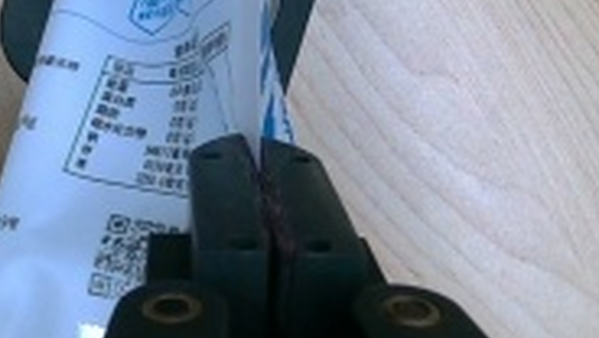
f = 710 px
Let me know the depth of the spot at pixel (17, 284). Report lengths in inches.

4.9 in.

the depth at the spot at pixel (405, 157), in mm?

275 mm.

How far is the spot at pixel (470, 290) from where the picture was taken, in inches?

11.1 in.

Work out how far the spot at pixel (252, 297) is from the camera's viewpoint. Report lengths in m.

0.080 m.

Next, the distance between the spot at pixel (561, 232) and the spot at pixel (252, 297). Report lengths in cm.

23.5 cm.

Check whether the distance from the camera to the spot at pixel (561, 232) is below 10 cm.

No.

